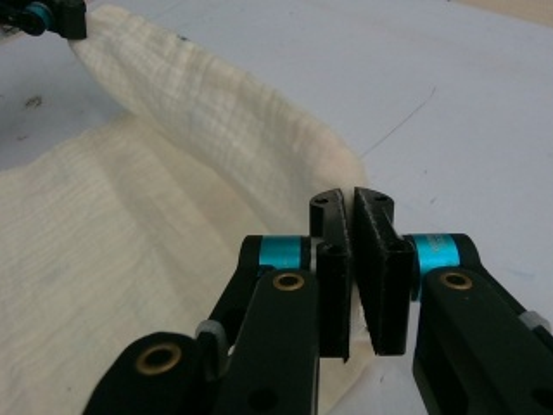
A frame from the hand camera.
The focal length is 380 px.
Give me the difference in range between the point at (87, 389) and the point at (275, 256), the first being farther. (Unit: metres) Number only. 0.102
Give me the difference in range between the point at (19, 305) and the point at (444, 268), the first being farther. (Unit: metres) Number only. 0.158
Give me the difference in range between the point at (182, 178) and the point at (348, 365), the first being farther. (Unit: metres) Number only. 0.099
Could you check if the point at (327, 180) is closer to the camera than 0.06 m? No
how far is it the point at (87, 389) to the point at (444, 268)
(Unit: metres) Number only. 0.185
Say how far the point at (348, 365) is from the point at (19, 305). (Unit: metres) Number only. 0.192
